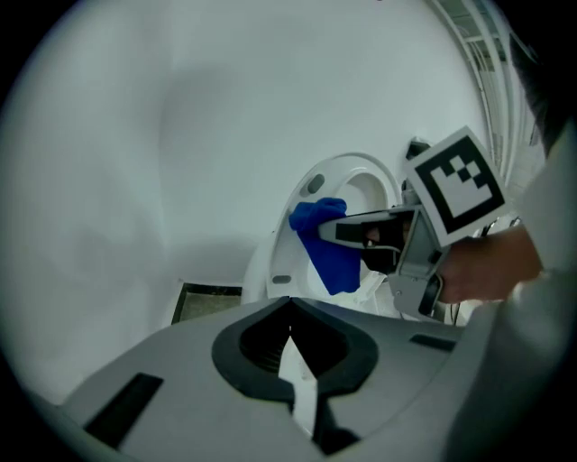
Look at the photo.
Query: I need the actual distance from the surface at x=326, y=260 to the surface at x=253, y=119, not the on-screen one. I need it in inches.
Result: 18.1 inches
Query: The surface at x=185, y=267 or the surface at x=174, y=231, which one's closer?
Result: The surface at x=174, y=231
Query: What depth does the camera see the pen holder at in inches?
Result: Pen holder not visible
